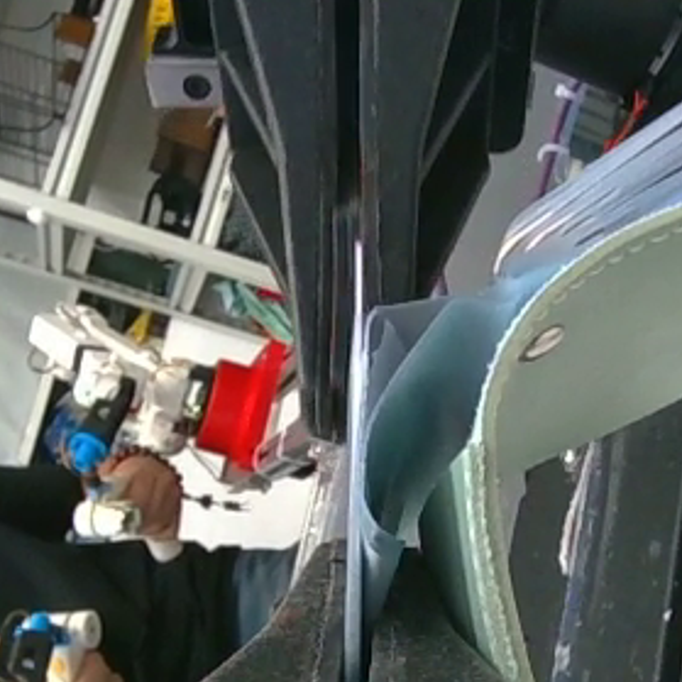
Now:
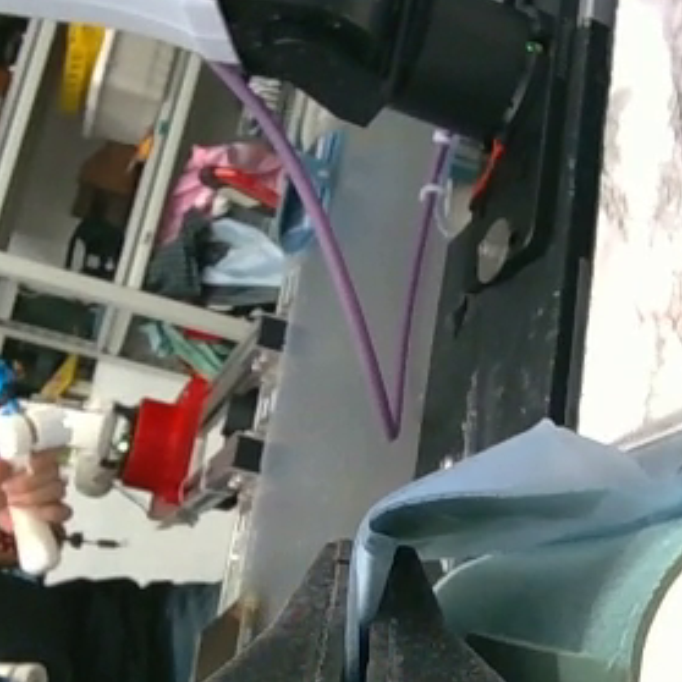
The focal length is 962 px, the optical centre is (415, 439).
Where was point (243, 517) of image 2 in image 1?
[320, 489]
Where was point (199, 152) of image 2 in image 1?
hidden
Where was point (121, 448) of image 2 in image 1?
[195, 410]
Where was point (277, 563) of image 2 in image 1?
hidden
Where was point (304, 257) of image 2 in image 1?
hidden
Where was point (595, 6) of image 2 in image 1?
out of view
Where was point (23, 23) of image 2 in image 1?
out of view
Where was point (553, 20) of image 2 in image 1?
out of view
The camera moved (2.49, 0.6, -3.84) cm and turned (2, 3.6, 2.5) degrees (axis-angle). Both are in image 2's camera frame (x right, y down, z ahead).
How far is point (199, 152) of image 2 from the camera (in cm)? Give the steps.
In image 1: hidden, so can't triangulate
Depth by eye ≈ 223.5 cm
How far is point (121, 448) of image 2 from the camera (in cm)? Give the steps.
In image 1: (195, 410)
Lens distortion: small
Without the rotation = (195, 410) rotated by (-2, -3.6, -2.5) degrees = (130, 455)
Parallax in x = 130 − 121 = 9 px, too small to triangulate
Depth by eye ≈ 112.3 cm
